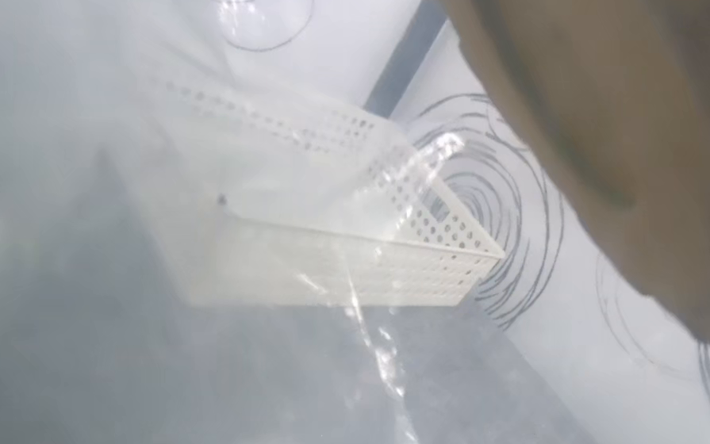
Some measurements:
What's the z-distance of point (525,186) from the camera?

679mm

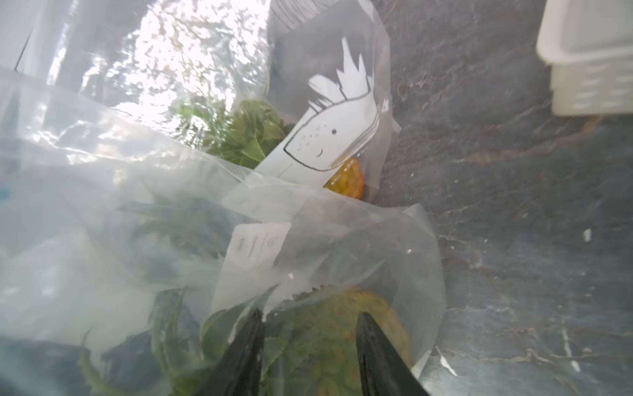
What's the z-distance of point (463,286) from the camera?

212mm

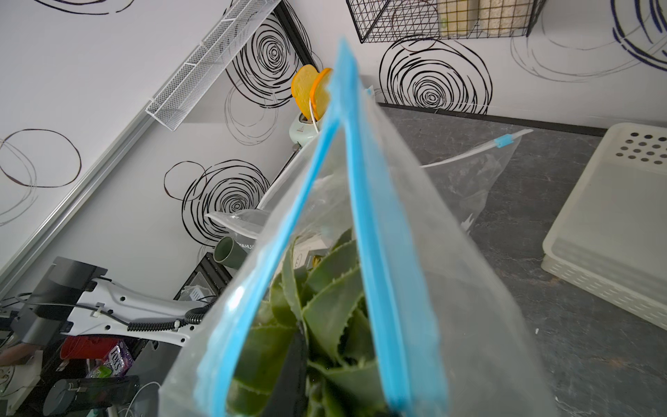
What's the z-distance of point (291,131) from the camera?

655mm

